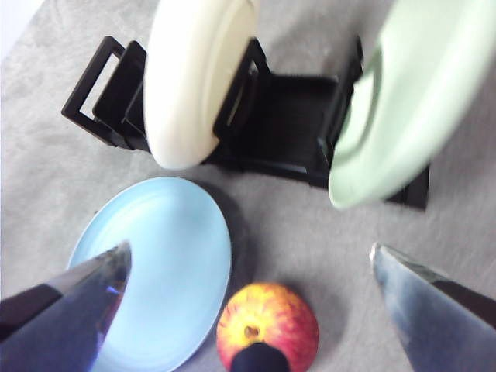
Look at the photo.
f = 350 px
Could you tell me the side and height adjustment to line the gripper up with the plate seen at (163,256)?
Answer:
Left by 9.4 cm, down by 13.1 cm
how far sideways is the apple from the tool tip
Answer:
Right by 0.9 cm
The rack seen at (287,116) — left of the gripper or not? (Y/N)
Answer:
N
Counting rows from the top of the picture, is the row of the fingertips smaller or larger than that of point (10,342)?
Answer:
Smaller
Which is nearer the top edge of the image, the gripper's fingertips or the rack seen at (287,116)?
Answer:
The rack seen at (287,116)
